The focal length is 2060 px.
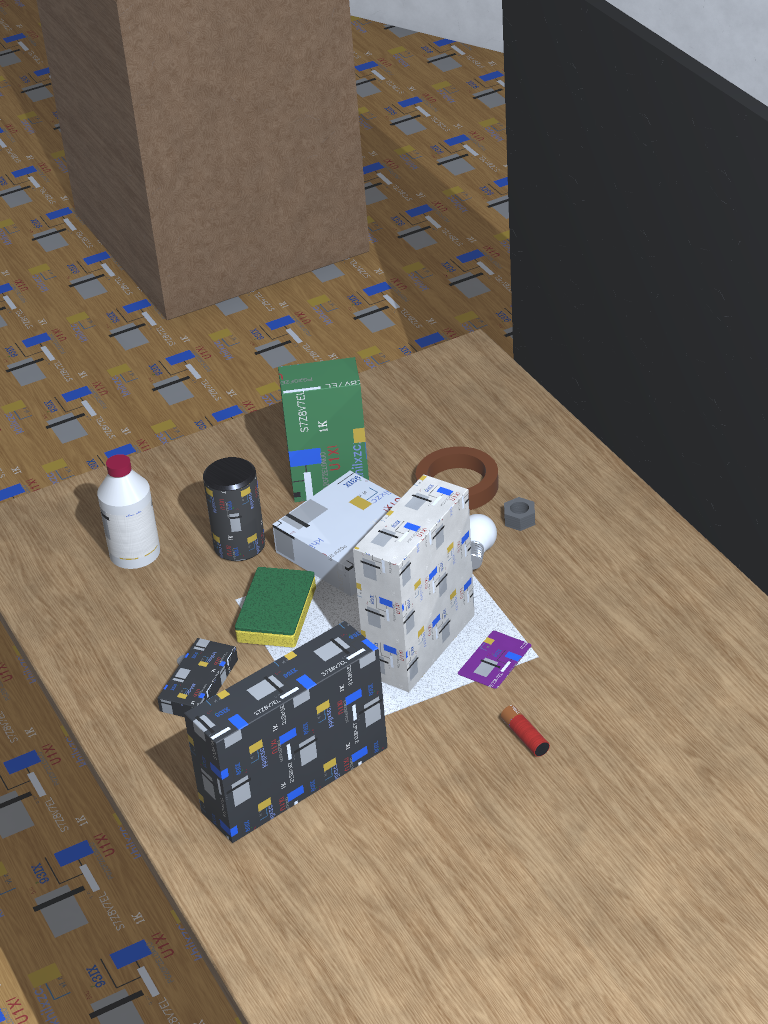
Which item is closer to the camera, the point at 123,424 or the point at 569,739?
the point at 569,739

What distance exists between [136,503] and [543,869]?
2.348 feet

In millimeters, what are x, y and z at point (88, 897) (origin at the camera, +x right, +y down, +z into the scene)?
(-444, 579, 3101)

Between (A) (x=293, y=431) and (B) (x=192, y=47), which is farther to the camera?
(B) (x=192, y=47)

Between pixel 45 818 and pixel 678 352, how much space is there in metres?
1.293

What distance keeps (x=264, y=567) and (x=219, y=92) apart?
1763mm

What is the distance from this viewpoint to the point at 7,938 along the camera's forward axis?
3.050 metres

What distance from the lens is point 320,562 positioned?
255.0 cm

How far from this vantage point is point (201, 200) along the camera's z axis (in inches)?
164.50

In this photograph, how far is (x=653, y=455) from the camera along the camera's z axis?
2763mm

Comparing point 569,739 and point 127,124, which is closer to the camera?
point 569,739

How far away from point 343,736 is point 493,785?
17.5 cm

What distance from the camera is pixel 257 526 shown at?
2587 millimetres

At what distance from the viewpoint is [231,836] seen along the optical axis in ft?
7.321

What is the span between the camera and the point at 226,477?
2.544 metres

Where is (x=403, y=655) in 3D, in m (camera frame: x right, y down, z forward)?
(0.022, 0.165, 2.367)

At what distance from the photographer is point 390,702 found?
239.2 centimetres
